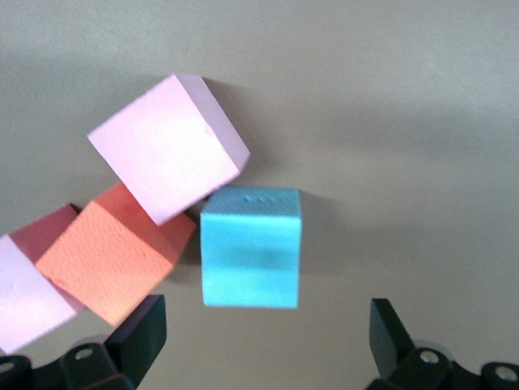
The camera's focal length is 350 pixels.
For someone standing across from the camera and looking straight back at it, is the pink block near (168, 146) to the right or left of the light blue block near (250, 248)?
Answer:
right
For a viewer looking at a mirror reflection of this photo, which item sits on the right-hand side, the light blue block near (250, 248) or the pink block near (168, 146)?
Answer:
the pink block
